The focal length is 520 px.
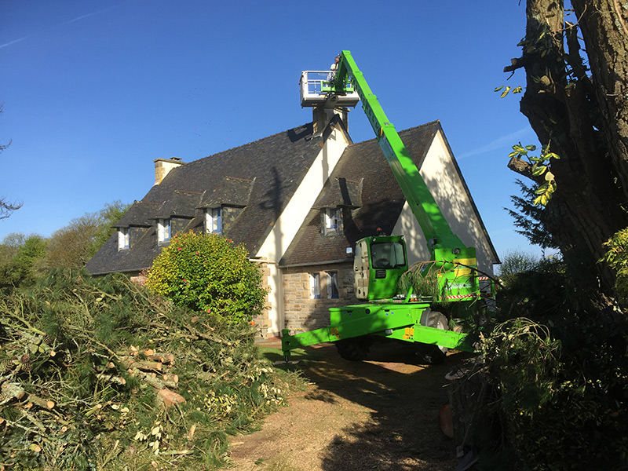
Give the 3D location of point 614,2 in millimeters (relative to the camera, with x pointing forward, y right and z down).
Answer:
(4066, 2360, -1829)

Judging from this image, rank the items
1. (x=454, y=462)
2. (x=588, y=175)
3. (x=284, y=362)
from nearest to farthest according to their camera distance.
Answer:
(x=588, y=175), (x=454, y=462), (x=284, y=362)

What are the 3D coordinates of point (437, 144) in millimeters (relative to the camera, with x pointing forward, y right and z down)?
(19734, 4715, -3488)

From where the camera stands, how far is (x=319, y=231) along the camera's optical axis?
19922 millimetres

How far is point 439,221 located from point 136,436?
7384mm

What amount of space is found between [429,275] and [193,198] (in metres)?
18.0

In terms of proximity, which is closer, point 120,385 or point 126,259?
point 120,385

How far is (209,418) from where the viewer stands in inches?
289

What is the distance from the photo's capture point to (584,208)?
4605 mm

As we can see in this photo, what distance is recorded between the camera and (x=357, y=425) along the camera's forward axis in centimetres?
768

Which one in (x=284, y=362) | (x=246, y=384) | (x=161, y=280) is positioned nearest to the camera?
(x=246, y=384)

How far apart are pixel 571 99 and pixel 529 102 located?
47 centimetres

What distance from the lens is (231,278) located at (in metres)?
14.0

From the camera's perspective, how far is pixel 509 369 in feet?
14.4

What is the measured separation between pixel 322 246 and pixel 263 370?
1029 centimetres

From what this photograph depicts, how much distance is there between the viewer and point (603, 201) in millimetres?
4562

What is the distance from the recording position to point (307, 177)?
68.7ft

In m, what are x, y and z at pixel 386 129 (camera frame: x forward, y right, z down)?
(12.84, 1.80, -2.62)

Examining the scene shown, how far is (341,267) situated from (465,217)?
578cm

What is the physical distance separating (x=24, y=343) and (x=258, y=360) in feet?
13.3

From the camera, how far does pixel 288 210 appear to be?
20375mm

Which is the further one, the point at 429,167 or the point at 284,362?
the point at 429,167

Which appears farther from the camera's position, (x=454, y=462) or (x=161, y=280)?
(x=161, y=280)
